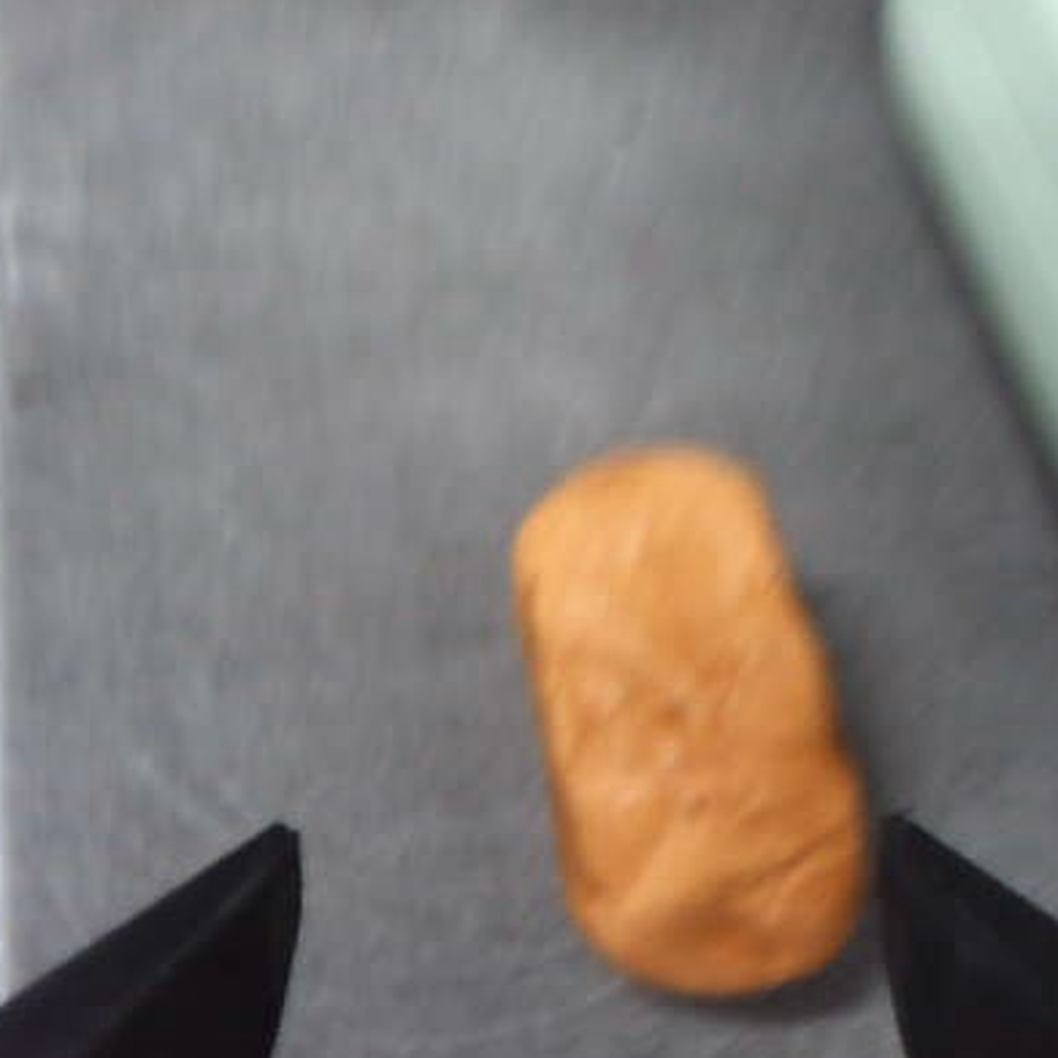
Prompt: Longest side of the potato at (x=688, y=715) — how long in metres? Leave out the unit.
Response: 0.088

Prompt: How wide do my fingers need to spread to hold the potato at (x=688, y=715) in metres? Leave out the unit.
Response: 0.045

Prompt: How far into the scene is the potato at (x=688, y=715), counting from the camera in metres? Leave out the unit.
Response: 0.183

